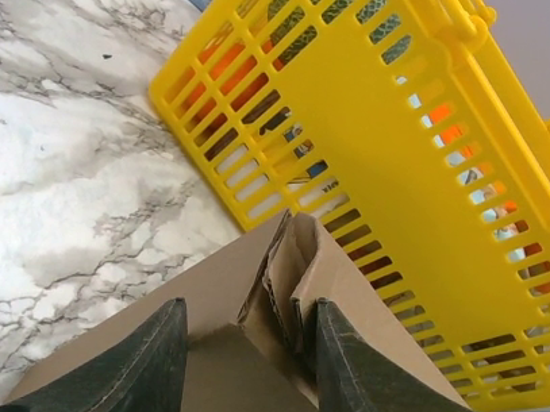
Prompt: For this image, determine the depth of the spot at [95, 66]. Use mm. Just the number.
Response: 432

Prompt: For this image, determine the depth of the spot at [411, 254]. Use mm. Just the number.
Response: 397

Prompt: For this image, determine the depth of the spot at [388, 153]. Use mm. Just the number.
Response: 376

